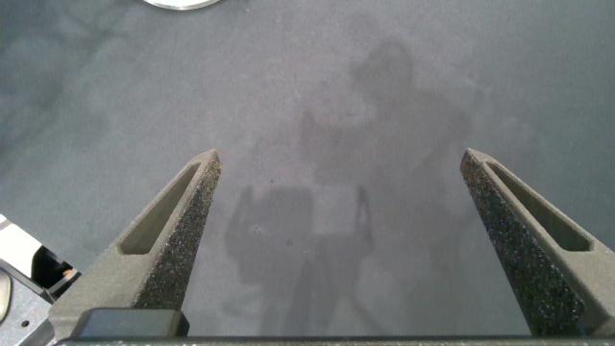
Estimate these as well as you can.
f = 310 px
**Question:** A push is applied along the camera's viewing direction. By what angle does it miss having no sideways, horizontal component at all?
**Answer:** 4°

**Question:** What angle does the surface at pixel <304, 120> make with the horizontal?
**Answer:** 0°

